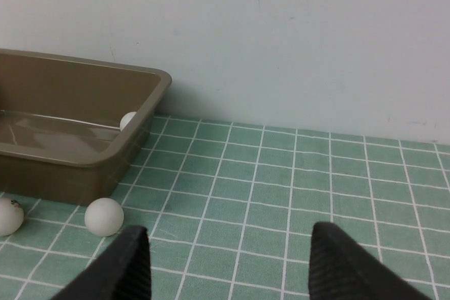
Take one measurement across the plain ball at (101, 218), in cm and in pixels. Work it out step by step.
Physical size: about 3.9 cm
Endpoints: (92, 232), (115, 201)
Apparent size = sqrt((115 - 92)^2 + (232 - 201)^2) = 39 px
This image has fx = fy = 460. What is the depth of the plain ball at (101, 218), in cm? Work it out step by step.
Distance from the camera = focal length * physical size / apparent size = 460 * 3.9 / 39 = 46.0 cm
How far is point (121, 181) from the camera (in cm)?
57.3
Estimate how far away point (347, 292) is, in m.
0.09
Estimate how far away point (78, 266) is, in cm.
46.0
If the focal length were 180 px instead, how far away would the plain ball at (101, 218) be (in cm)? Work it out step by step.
Distance from the camera = focal length * physical size / apparent size = 180 * 3.9 / 39 = 18.0 cm
